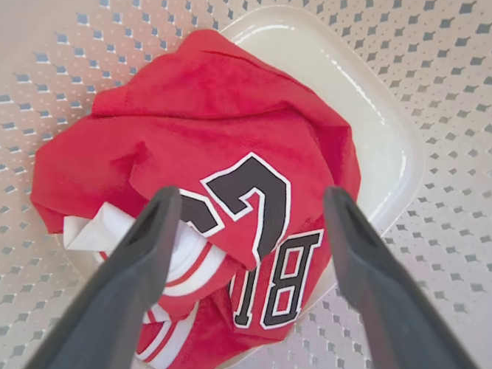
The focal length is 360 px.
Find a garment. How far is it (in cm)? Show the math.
Location: (215, 128)
Opposite edges: (130, 81), (296, 316)
Apparent size = √((296 − 130)² + (316 − 81)²) = 288 px
Physical size ≈ 16.9 cm
Depth = focal length × physical size / apparent size = 360 × 16.9 / 288 = 21.1 cm
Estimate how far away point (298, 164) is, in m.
0.20
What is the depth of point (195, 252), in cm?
17.8
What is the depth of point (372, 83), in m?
0.24
